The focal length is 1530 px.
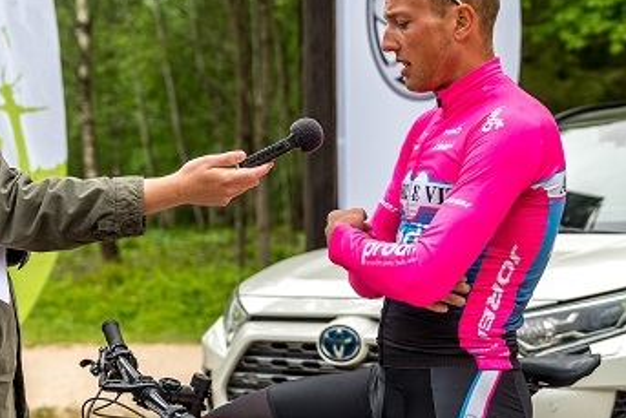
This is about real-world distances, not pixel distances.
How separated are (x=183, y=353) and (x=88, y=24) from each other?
47.0ft

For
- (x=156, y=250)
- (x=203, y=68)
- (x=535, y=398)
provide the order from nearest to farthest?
(x=535, y=398) < (x=156, y=250) < (x=203, y=68)

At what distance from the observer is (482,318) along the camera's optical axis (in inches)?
126

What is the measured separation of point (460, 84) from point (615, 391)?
198 cm

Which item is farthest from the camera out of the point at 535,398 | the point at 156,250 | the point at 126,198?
the point at 156,250

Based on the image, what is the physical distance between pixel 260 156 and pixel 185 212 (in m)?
52.9

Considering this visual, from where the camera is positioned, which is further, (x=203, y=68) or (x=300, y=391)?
(x=203, y=68)

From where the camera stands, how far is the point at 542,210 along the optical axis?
3.18 metres

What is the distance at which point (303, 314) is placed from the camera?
210 inches

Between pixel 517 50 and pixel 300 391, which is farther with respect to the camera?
pixel 517 50

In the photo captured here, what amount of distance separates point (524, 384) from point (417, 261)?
1.42ft

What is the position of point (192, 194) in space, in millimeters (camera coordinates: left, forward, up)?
(232, 2971, 28)

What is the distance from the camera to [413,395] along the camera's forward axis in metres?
3.27

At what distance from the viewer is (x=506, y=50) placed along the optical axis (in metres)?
7.43

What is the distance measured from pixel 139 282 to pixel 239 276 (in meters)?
1.48

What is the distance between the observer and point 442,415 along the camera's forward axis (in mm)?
3219

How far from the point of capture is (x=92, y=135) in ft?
86.2

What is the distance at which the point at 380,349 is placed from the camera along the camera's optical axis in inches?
133

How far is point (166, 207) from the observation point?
3011 millimetres

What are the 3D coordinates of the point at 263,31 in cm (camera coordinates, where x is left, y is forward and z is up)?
(80, 2518, 290)

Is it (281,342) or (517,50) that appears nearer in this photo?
(281,342)

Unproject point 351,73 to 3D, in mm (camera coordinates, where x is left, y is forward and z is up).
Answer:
(-190, 7594, 668)

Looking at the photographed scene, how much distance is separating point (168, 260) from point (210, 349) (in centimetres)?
2158
